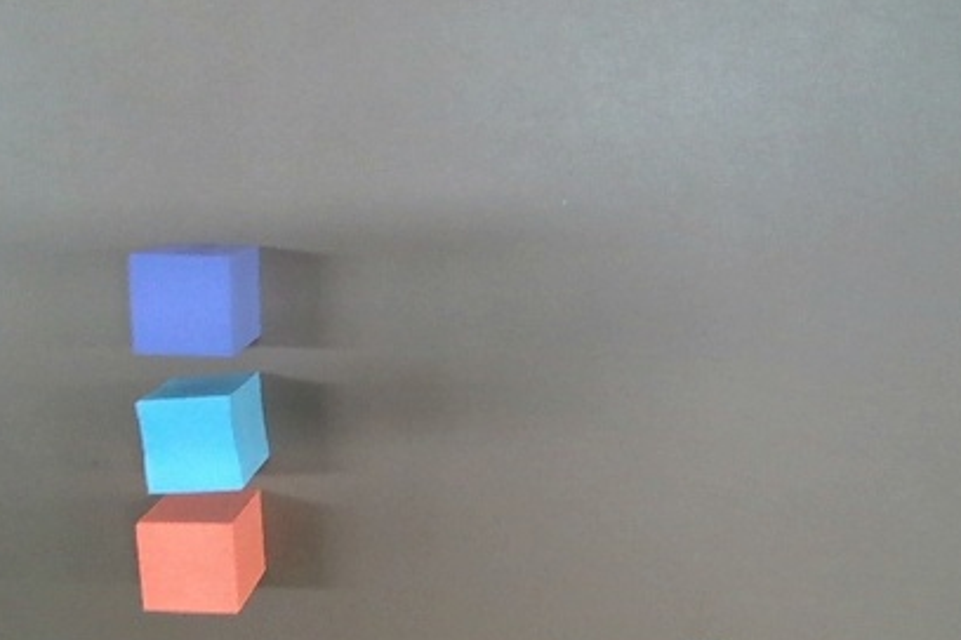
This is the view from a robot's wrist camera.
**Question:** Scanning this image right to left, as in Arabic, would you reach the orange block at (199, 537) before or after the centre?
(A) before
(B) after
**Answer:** B

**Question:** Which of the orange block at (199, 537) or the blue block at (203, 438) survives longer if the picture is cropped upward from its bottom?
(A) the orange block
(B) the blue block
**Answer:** B

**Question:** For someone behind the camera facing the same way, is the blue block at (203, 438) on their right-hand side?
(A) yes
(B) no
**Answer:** B

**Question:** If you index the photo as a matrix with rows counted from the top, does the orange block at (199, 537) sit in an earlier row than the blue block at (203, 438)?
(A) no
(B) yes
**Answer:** A

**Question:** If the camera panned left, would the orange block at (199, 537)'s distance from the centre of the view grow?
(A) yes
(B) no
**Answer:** B

